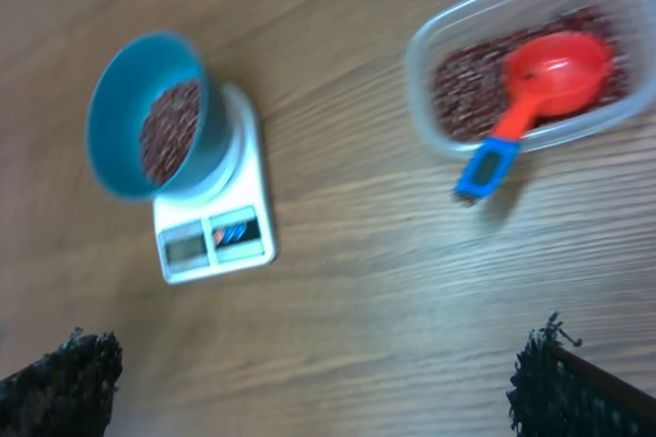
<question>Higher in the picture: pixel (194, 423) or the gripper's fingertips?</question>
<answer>the gripper's fingertips</answer>
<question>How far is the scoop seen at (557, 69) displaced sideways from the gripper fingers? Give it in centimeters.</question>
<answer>right 17.4 cm</answer>
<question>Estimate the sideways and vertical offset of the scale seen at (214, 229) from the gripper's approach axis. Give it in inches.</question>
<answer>left 4.7 in, down 5.5 in</answer>
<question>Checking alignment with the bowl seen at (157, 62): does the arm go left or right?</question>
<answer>left</answer>
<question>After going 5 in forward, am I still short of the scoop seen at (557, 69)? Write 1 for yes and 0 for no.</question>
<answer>1</answer>
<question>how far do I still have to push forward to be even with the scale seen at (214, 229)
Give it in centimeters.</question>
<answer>around 32.7 cm</answer>
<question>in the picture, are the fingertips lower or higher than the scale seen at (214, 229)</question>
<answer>lower</answer>
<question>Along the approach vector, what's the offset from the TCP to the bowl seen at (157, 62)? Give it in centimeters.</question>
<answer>around 39.3 cm</answer>
